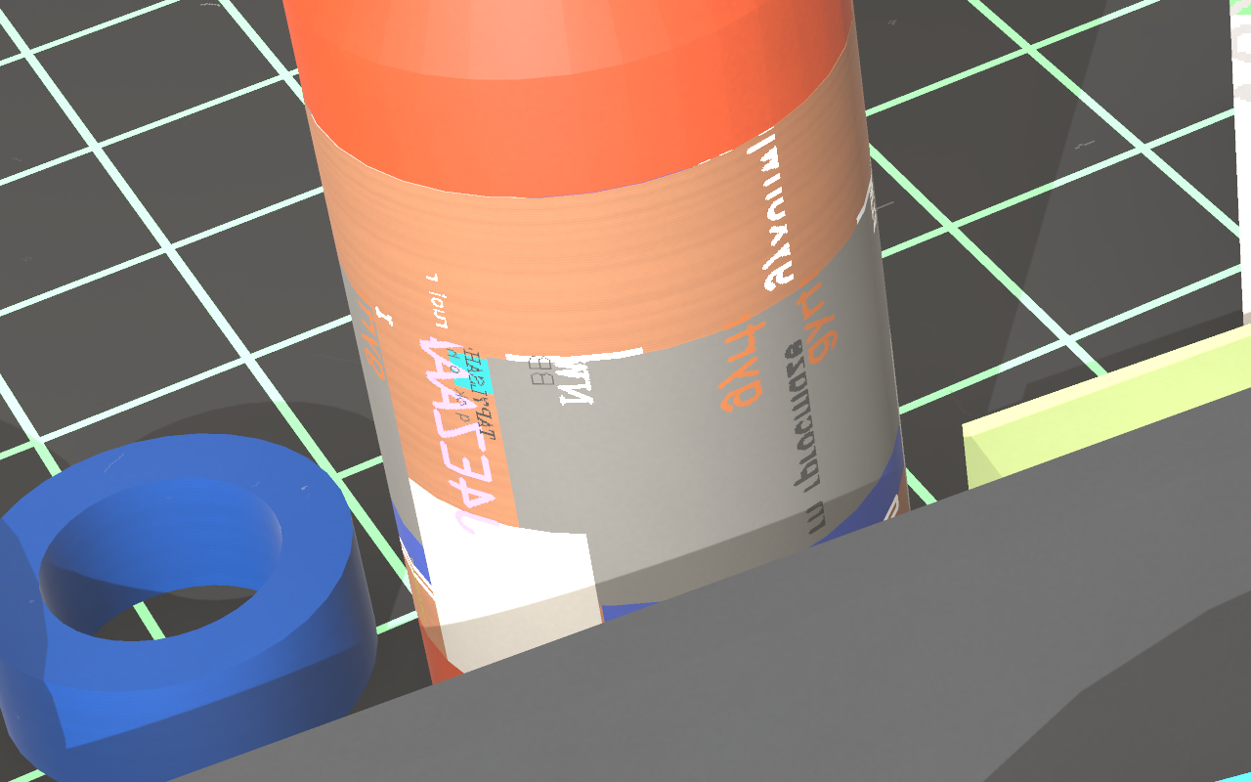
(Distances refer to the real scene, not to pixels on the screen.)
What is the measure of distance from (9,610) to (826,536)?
10.9 cm

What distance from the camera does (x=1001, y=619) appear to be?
1.346 feet

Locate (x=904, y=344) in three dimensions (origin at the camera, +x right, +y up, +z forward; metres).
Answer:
(0.039, 0.007, 0.554)

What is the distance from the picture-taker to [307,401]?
562mm

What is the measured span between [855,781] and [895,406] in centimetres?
8.0

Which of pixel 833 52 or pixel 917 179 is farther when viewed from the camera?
pixel 917 179

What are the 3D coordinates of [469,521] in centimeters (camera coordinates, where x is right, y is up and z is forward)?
(-1.9, -1.6, 46.8)

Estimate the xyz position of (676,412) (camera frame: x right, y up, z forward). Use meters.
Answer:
(0.006, -0.002, 0.450)

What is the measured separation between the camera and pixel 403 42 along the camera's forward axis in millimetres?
425

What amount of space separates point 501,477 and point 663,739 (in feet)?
0.21

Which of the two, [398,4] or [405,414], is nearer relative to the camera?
[398,4]

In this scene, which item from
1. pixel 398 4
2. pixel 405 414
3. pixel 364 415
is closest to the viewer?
pixel 398 4

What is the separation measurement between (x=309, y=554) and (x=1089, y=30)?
0.563ft

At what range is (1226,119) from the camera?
0.59 m

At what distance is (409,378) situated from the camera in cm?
45.9

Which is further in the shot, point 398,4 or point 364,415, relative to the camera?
point 364,415

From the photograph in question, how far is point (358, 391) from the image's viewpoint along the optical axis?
56.2cm

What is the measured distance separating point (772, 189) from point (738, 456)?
3.5 centimetres

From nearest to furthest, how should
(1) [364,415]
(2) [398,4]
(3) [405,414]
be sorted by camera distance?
(2) [398,4], (3) [405,414], (1) [364,415]

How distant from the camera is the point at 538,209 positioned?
43.2 centimetres

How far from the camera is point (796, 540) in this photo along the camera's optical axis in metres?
0.47

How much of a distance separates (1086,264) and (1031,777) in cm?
15.2

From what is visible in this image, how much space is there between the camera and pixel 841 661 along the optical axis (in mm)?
405
